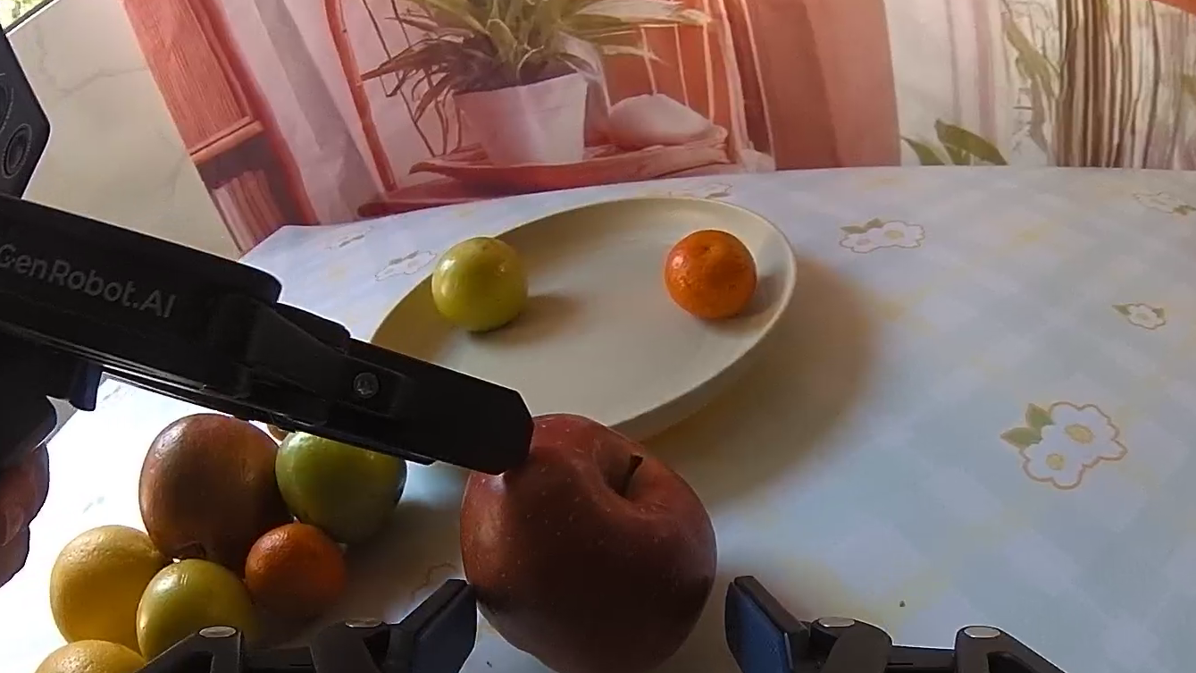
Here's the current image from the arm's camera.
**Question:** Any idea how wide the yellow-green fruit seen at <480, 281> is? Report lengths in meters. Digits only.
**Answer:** 0.046

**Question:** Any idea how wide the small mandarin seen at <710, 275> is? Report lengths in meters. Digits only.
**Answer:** 0.040

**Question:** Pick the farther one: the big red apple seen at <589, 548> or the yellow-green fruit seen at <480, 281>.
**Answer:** yellow-green fruit

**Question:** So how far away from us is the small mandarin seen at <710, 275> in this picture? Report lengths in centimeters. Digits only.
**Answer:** 26.5

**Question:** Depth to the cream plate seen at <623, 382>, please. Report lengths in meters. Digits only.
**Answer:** 0.264

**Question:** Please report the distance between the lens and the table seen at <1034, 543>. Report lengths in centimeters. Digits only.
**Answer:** 16.3

